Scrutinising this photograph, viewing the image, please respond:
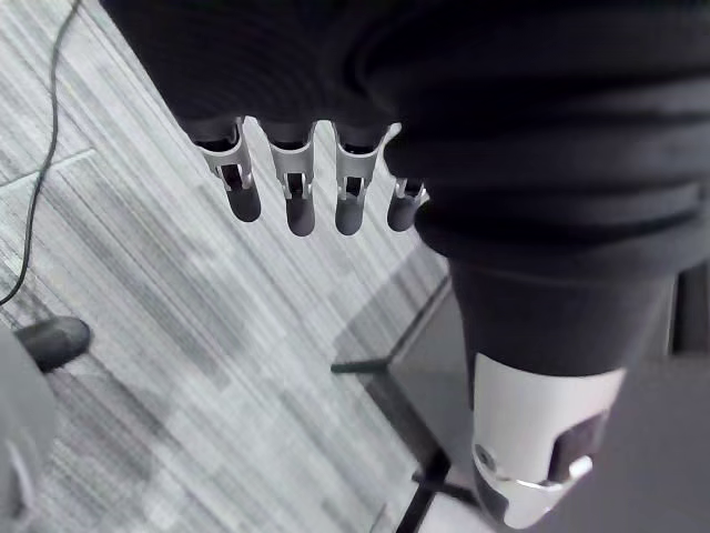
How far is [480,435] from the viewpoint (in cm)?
9.1

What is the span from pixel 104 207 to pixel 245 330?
30.6 cm

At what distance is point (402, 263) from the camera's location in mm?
925

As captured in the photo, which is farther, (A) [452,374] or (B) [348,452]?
(B) [348,452]

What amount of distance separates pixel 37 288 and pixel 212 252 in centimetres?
24.6

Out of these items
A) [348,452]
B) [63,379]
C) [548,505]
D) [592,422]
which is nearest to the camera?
[592,422]

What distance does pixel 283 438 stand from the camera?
0.663 m

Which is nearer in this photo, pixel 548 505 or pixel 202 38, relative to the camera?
pixel 202 38

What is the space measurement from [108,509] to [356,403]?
464 millimetres

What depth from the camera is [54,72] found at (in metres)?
0.519

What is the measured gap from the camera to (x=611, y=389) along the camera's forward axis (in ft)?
0.220

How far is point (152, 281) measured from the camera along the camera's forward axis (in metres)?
0.566

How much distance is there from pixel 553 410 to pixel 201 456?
65.9 cm

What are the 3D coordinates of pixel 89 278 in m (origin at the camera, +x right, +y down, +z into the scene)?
(-0.423, 0.000, 0.519)

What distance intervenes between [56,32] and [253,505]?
0.866 m

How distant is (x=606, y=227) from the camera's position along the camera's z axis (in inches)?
1.92

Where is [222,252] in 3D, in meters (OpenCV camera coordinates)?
(-0.267, -0.048, 0.637)

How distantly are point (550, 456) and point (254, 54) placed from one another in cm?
10.6

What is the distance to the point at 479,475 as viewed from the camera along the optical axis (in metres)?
0.107

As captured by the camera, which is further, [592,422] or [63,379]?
[63,379]

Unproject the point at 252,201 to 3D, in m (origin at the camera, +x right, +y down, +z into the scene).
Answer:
(-0.054, -0.037, 0.162)

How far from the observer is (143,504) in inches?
20.53

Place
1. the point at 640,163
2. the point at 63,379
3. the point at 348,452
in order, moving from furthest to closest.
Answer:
1. the point at 348,452
2. the point at 63,379
3. the point at 640,163
